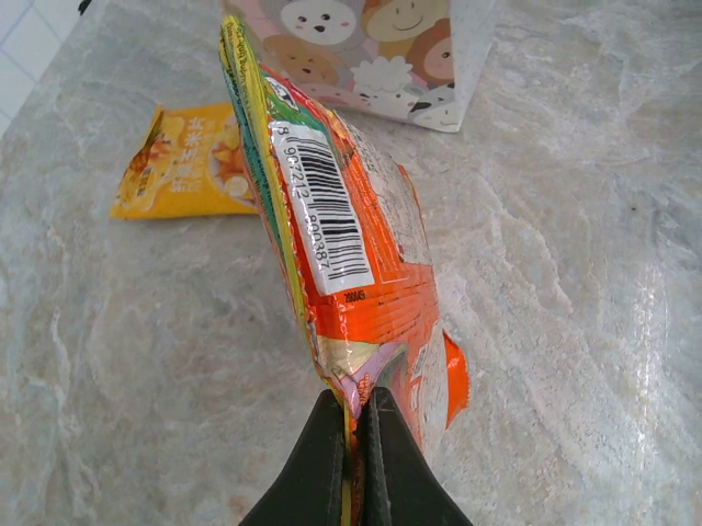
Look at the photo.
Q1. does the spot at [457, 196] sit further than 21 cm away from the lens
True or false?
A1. true

